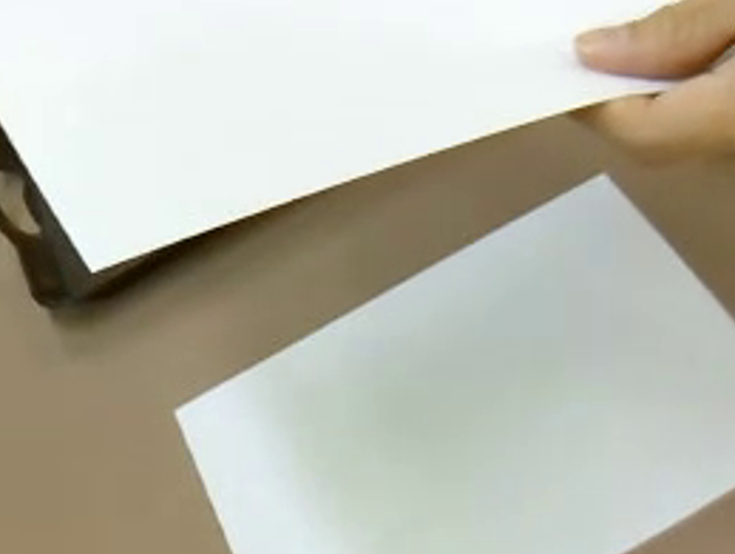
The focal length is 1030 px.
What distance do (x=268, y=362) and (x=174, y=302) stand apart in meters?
0.087

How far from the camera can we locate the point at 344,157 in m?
0.301

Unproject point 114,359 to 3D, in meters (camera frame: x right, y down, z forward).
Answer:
(-0.159, 0.051, 0.633)

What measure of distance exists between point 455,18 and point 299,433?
0.295 metres

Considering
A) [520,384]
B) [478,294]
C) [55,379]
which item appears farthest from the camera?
[55,379]

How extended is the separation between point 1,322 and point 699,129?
0.534m

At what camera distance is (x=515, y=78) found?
314 mm

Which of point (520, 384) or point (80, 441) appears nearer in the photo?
point (520, 384)

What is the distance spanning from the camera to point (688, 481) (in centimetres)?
48.7

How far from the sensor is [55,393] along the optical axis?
2.074ft

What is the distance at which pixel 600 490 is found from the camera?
496 millimetres

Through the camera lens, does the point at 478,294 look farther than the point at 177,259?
No

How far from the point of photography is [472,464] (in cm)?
52.4

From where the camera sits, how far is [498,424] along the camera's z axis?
53.3 cm

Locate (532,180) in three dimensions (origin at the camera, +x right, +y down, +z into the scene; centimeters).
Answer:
(10.2, -6.1, 62.9)

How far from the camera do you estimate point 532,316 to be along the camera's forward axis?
1.864 ft

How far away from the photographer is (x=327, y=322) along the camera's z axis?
605 mm

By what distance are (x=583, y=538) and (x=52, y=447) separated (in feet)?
1.067

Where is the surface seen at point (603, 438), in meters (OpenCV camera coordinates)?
(0.122, 0.079, 0.513)

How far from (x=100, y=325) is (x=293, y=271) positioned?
13.3cm

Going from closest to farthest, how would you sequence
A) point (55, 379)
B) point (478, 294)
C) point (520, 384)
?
point (520, 384), point (478, 294), point (55, 379)

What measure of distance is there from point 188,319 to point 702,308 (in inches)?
12.17
